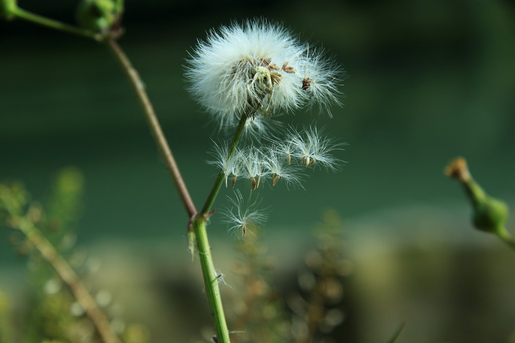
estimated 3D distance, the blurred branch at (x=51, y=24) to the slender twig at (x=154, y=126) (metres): 0.03
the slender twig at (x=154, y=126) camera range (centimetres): 14
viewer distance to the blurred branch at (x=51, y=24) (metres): 0.15
